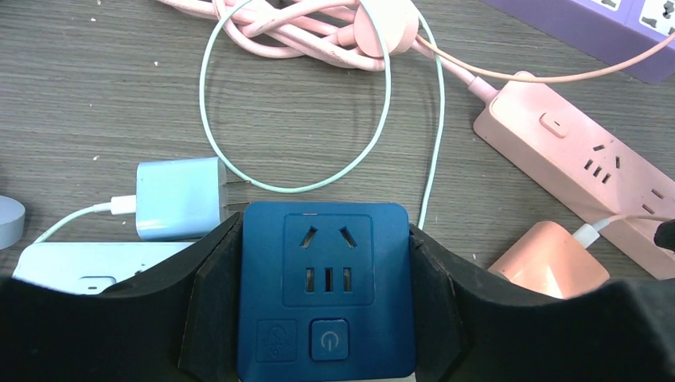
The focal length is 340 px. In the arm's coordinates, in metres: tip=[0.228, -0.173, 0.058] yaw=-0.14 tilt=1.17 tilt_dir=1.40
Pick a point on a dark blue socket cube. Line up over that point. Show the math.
Dark blue socket cube: pixel (326, 302)
Spot straight below the gripper: (330, 234)
Gap right in the picture ~ -0.003 m
Gap up in the picture ~ -0.028 m
Picture right, in the arm's axes = (cos(yaw), sin(yaw)) = (cos(-0.14), sin(-0.14)) = (0.990, -0.140)
Picture up, in the arm's axes = (-sin(yaw), cos(yaw)) = (0.140, 0.990)
Move = gap right * picture right + gap up * picture up = -0.003 * (0.990, -0.140) + (-0.028) * (0.140, 0.990) = (-0.007, -0.027) m
Goal = tip + move = (0.228, -0.173) + (-0.007, -0.027) = (0.221, -0.200) m
Length of the move = sqrt((-0.007)**2 + (-0.027)**2) = 0.028 m
Lined up before the move (within 0.02 m)? 0.028 >= 0.02, so no
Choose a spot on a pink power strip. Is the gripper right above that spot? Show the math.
Pink power strip: pixel (603, 181)
Spot straight below the gripper: (330, 234)
Gap right in the picture ~ 0.163 m
Gap up in the picture ~ 0.039 m
Picture right, in the arm's axes = (cos(yaw), sin(yaw)) = (cos(-0.14), sin(-0.14)) = (0.990, -0.140)
Picture up, in the arm's axes = (-sin(yaw), cos(yaw)) = (0.140, 0.990)
Move = gap right * picture right + gap up * picture up = 0.163 * (0.990, -0.140) + 0.039 * (0.140, 0.990) = (0.167, 0.016) m
Goal = tip + move = (0.228, -0.173) + (0.167, 0.016) = (0.395, -0.157) m
Length of the move = sqrt(0.167**2 + 0.016**2) = 0.168 m
Lined up (within 0.02 m)? 0.168 >= 0.02, so no
